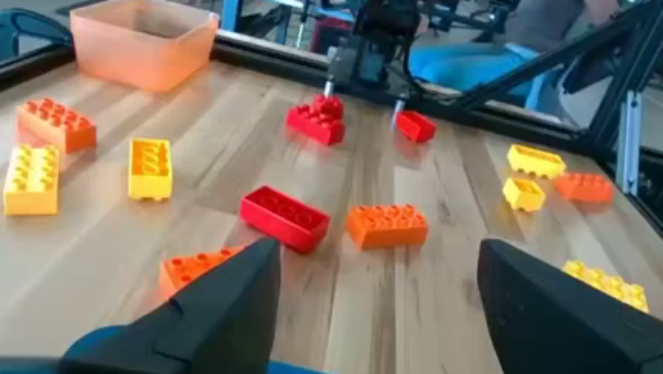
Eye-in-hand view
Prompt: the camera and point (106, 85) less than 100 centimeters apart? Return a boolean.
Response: True

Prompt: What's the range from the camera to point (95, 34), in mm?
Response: 554 millimeters

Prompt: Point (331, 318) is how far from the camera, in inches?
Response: 12.9 inches

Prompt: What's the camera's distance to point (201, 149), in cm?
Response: 48.4 centimeters

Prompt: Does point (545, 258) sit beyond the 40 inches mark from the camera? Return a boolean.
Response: False

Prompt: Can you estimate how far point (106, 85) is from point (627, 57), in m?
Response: 0.679 meters

